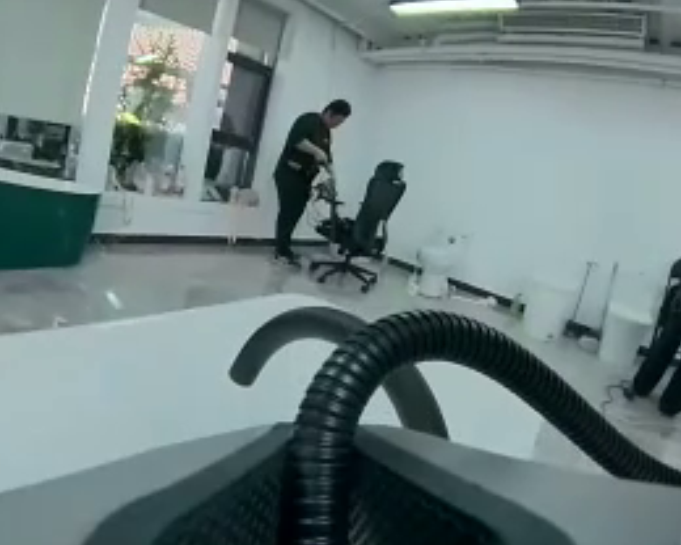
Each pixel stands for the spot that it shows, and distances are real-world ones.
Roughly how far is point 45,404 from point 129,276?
2057 millimetres

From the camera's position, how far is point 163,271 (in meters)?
2.733

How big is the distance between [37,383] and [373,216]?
2974 mm

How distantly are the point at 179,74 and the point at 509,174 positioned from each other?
3.296 metres

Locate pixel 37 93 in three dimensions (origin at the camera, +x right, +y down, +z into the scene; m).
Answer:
(-2.238, -1.302, 2.246)

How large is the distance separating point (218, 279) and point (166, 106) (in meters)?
1.638

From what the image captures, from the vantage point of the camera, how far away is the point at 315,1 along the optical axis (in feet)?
11.285

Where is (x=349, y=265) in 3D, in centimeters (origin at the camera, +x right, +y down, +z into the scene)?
(8.6, -5.9, 361.0)

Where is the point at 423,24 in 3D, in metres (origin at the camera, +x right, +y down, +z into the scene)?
(0.944, -2.676, 3.778)

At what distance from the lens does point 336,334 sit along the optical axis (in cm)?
26.8

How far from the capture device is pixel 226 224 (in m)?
3.810

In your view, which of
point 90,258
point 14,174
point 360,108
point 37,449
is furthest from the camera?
point 360,108

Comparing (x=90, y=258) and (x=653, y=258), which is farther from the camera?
(x=653, y=258)

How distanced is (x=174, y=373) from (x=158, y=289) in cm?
174.3

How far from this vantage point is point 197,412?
882 mm

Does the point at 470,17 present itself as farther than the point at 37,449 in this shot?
Yes

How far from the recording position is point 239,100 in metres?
3.625

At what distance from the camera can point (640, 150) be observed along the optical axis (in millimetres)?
2994

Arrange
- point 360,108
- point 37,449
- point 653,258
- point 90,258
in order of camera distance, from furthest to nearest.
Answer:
point 360,108 > point 653,258 > point 90,258 > point 37,449

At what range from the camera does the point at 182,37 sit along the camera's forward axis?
2.894 m

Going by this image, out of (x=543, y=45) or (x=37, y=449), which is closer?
(x=37, y=449)

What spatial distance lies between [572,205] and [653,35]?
5.759 ft

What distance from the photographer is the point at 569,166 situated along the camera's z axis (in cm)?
339.5
